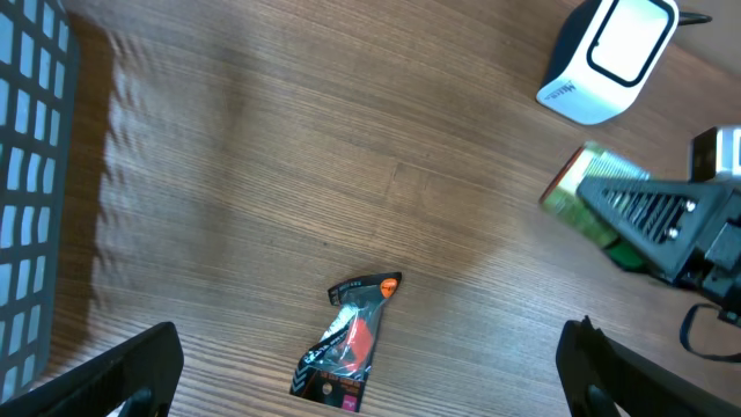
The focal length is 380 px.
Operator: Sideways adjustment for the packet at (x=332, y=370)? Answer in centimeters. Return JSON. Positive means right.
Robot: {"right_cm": -3.6}
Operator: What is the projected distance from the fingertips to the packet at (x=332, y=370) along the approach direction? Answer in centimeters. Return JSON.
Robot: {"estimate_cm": 18.0}
